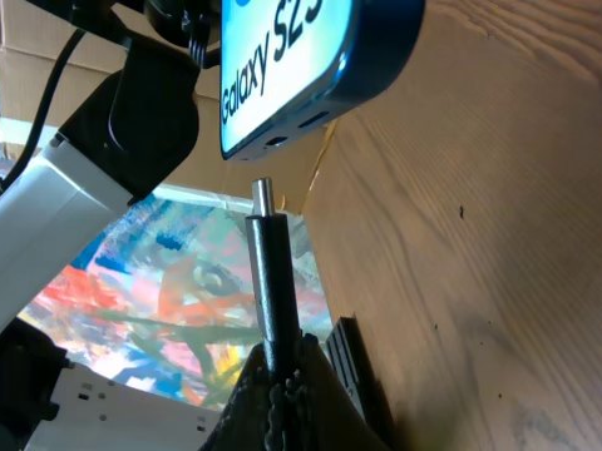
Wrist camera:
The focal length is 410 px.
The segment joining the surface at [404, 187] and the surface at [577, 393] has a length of 30.0 cm.
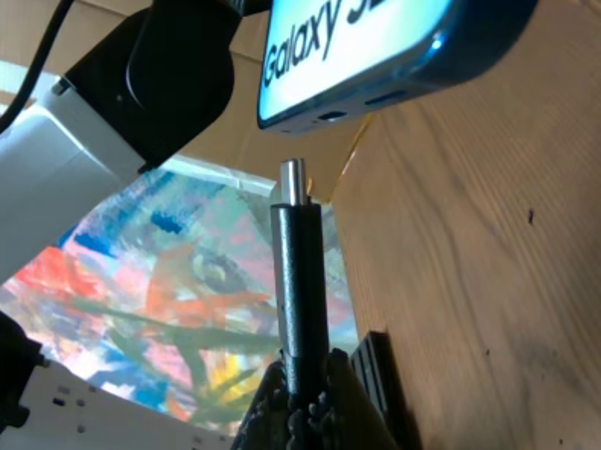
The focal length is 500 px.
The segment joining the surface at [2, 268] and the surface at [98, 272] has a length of 83.4 cm.
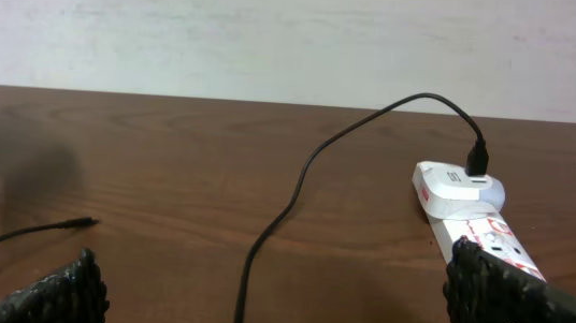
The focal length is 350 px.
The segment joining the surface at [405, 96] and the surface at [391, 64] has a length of 6.1 cm.
